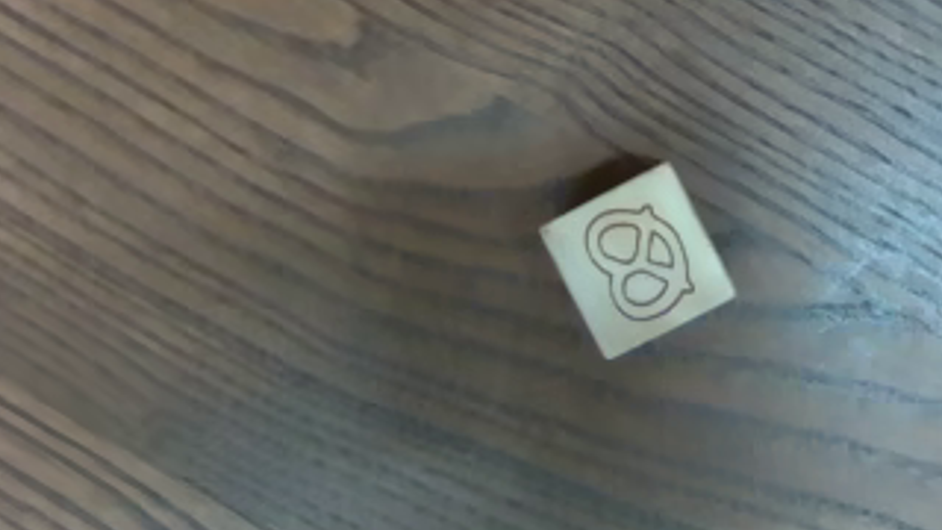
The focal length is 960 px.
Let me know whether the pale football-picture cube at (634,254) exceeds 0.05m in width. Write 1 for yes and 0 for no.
0
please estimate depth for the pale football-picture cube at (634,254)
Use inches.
7in from the camera.
